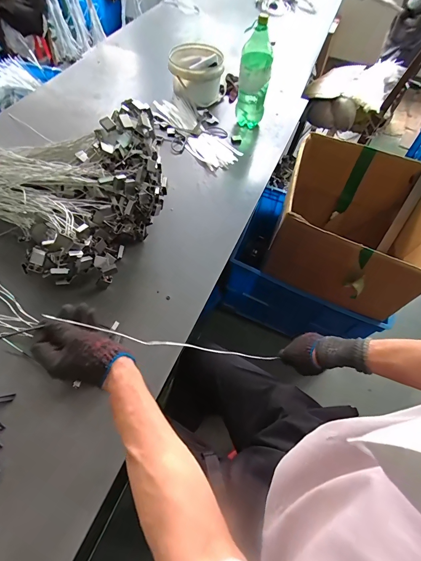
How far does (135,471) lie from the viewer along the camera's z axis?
1.174 ft

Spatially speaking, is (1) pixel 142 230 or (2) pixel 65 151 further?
(2) pixel 65 151

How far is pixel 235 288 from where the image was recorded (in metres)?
1.341

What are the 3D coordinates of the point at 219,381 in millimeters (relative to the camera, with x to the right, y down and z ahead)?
(19, 225, 688)

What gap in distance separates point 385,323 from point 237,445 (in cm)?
75.2

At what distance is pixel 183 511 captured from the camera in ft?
1.101

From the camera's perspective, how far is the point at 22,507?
53.5cm

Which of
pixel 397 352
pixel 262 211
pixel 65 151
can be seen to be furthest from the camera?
pixel 262 211

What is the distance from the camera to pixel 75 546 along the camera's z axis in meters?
0.546

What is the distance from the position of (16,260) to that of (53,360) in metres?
0.501

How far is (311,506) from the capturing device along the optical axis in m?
0.334

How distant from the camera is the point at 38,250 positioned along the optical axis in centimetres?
63.8

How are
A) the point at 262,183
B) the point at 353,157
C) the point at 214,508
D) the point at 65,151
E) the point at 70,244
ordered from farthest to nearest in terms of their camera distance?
the point at 353,157, the point at 262,183, the point at 65,151, the point at 70,244, the point at 214,508

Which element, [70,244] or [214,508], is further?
[70,244]

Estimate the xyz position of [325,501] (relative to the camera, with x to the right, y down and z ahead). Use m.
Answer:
(0.120, 0.230, 0.320)

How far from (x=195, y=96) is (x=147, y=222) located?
2.383ft

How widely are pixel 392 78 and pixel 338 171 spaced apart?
3.402ft

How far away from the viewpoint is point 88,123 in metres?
1.270

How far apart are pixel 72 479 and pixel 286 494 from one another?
40.9 centimetres

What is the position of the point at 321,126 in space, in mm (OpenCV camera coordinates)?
(640, -892, 1752)

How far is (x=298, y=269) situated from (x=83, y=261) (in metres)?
0.706

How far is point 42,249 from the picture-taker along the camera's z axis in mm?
638

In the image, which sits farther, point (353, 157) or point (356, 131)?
point (356, 131)
